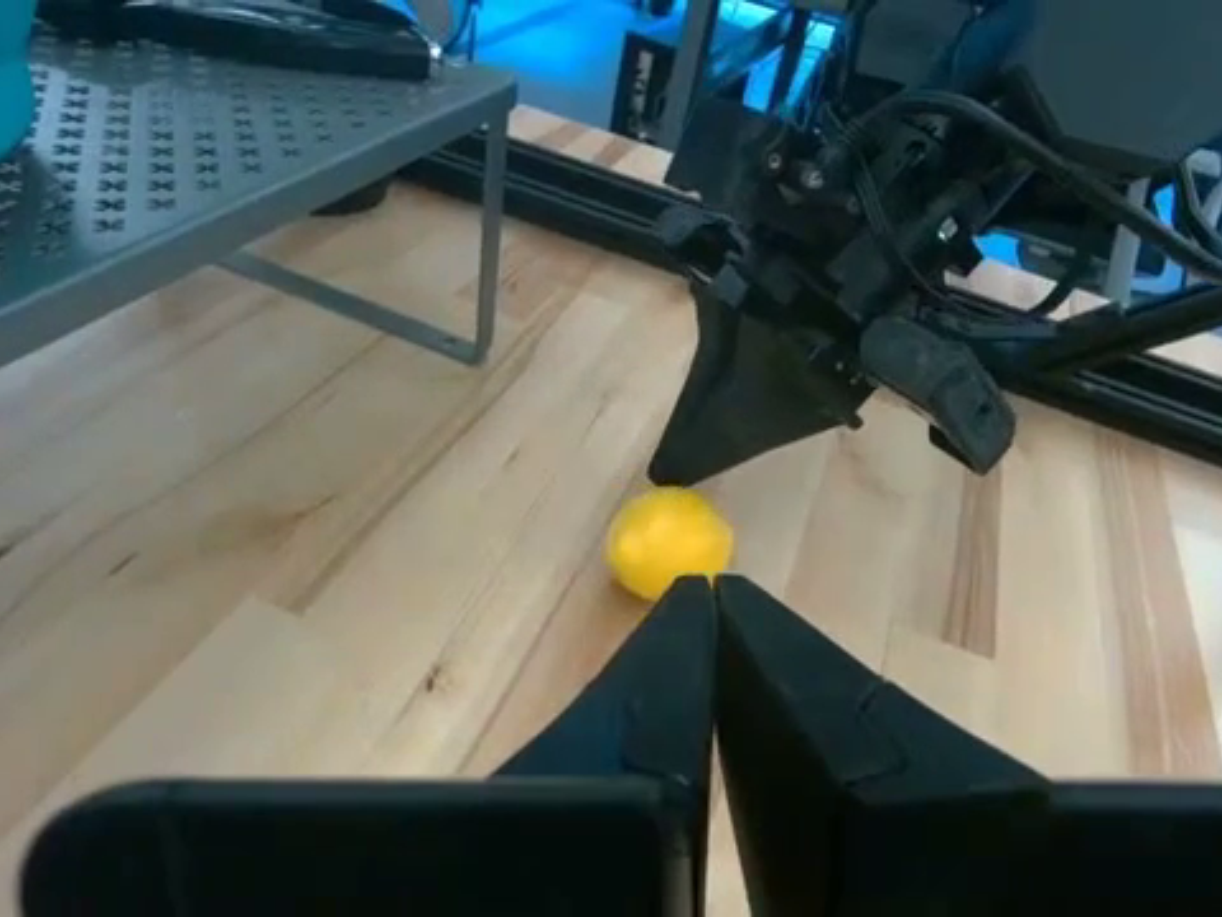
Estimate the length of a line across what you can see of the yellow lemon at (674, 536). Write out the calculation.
True span ≈ 4.6 cm
Endpoints: (609, 563), (722, 517)
Span in the image = √((722 − 609)² + (563 − 517)²) = 122 px
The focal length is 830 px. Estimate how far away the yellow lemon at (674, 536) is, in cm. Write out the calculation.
Depth = focal length × true span ÷ span in the image = 830 × 4.6 ÷ 122 = 31.3 cm
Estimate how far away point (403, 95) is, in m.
0.295
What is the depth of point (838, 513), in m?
0.380
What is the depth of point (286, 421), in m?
0.357
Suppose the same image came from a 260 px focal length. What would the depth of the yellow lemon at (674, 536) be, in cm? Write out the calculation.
Depth = focal length × true span ÷ span in the image = 260 × 4.6 ÷ 122 = 9.8 cm
